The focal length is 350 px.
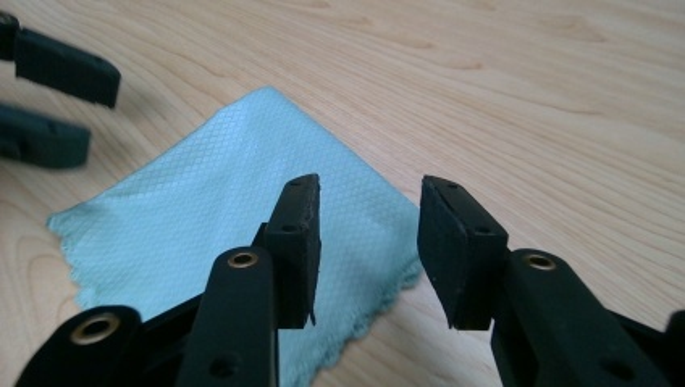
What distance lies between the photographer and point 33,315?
0.139 m

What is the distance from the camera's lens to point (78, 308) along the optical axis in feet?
0.457

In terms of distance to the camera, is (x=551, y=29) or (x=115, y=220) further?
(x=551, y=29)

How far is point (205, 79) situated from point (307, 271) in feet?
0.586

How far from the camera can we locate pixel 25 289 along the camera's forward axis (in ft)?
0.477

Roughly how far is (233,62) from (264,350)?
20.9cm

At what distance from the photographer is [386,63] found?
208mm

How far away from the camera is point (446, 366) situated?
0.118 m

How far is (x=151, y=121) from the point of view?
0.196 meters

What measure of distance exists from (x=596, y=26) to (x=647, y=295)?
172mm

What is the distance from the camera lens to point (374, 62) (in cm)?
21.0

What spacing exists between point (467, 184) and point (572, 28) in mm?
142

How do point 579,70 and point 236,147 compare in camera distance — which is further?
point 579,70

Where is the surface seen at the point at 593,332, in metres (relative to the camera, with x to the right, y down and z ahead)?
(0.037, 0.021, 0.052)

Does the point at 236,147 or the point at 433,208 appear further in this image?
the point at 236,147

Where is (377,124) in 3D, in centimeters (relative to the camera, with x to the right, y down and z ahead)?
(1.8, -3.5, 18.1)

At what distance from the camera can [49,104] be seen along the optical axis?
212mm

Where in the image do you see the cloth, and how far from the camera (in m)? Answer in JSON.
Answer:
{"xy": [210, 218], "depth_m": 0.156}
